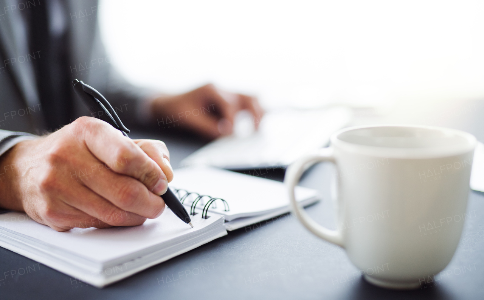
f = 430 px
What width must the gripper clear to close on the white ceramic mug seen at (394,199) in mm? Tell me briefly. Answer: About 96 mm across.
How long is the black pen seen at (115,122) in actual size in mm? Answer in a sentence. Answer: It's 146 mm long.
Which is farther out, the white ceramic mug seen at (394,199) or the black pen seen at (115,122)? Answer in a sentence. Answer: It's the black pen.
